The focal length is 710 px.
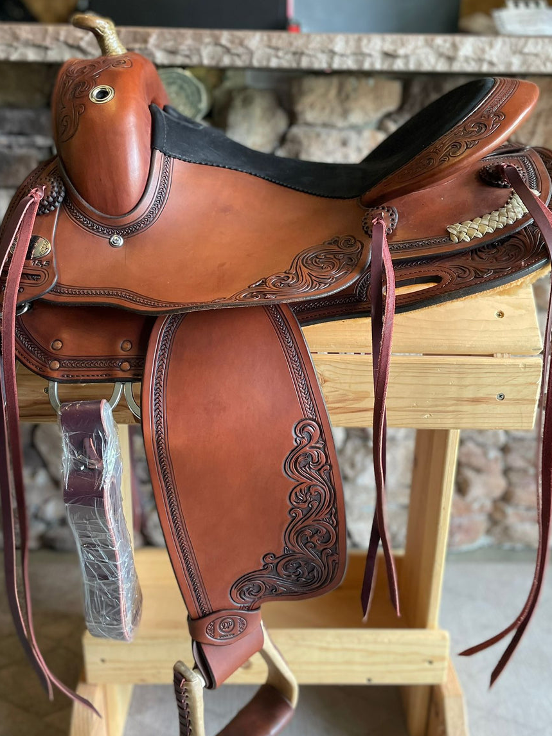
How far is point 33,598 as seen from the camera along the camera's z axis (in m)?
1.61

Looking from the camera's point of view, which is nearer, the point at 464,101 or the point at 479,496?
the point at 464,101

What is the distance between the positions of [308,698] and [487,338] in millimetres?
833

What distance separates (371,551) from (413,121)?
553 millimetres

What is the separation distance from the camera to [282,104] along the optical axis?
4.81ft

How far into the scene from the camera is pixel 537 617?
5.15 ft

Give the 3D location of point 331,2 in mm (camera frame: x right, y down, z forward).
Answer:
(99, -656, 1265)

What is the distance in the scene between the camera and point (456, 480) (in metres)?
1.74

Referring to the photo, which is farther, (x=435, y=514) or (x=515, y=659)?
(x=515, y=659)

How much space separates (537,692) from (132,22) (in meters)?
1.46

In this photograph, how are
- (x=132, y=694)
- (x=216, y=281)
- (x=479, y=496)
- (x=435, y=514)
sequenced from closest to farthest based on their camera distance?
(x=216, y=281) → (x=435, y=514) → (x=132, y=694) → (x=479, y=496)

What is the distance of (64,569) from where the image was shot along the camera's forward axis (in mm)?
1704

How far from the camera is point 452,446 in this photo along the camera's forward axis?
1.06 metres

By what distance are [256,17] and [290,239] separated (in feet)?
2.17

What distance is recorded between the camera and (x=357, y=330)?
919 millimetres

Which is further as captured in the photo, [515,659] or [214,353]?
[515,659]

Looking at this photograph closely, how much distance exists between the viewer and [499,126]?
0.77 metres

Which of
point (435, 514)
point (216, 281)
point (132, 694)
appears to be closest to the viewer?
point (216, 281)

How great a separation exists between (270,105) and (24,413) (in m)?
0.87

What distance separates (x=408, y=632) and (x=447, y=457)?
0.98ft

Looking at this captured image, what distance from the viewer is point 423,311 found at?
908mm

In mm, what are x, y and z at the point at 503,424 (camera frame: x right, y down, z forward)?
(278, 69, 875)

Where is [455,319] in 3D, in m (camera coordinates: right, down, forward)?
(0.23, -0.06, 0.90)
